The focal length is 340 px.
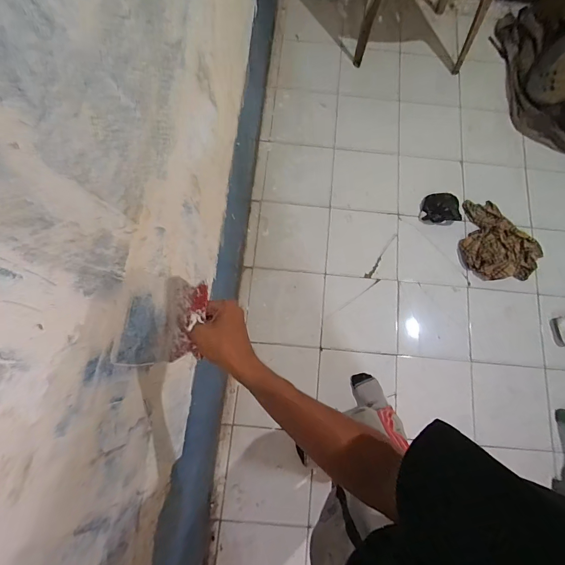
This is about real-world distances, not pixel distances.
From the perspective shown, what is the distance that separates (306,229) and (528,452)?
1.253m

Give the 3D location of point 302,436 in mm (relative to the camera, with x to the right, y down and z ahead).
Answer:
(26, 191, 431)

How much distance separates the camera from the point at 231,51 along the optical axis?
0.913 meters

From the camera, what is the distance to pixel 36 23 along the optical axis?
292mm

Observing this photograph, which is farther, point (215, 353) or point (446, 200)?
point (446, 200)

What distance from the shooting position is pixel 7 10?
265 mm

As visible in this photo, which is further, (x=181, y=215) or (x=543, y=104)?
(x=543, y=104)

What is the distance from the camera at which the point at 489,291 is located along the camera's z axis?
4.714 feet

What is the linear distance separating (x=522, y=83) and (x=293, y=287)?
1608mm

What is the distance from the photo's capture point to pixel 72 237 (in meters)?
0.362

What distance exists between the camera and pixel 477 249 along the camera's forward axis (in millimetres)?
1430

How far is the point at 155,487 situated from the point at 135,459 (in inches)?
5.42

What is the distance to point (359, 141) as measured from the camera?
1.630 m

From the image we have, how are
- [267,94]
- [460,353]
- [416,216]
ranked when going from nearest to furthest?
[460,353] < [416,216] < [267,94]

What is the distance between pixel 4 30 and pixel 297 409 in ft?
1.453

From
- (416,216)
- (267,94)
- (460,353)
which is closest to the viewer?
(460,353)

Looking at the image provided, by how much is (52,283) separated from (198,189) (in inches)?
18.58

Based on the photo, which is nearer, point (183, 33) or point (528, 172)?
point (183, 33)

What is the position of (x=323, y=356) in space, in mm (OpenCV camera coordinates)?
(168, 293, 1371)

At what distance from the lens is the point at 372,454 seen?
15.96 inches

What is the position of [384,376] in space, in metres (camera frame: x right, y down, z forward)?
(0.410, 0.373, 1.356)

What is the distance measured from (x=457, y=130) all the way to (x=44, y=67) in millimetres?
1704

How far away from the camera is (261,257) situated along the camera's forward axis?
146.2 cm
